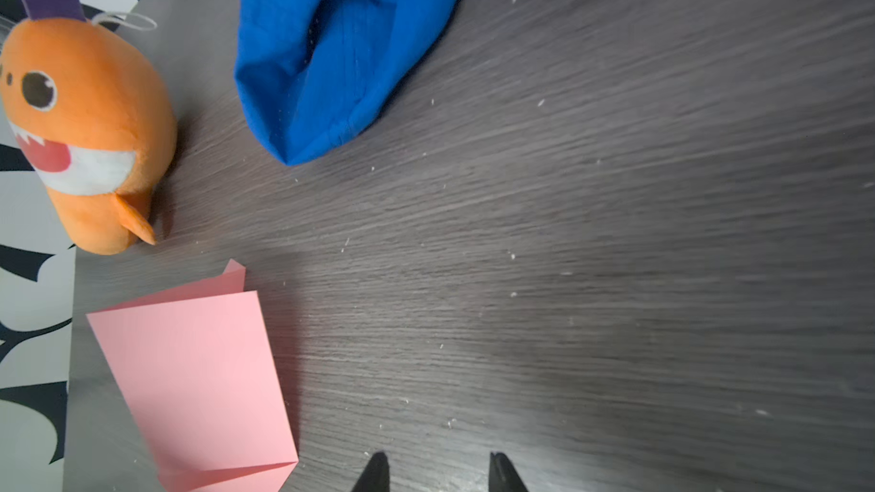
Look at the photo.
Should the camera pan right to bring the orange plush toy seen at (84, 95) to the centre of the shot?
No.
If a hand at the photo's centre reaches for the paper seen at (183, 342), does it go left or right?
Left.
If you covered the left half of this photo with your hand, would most of the orange plush toy seen at (84, 95) still be visible?
No.
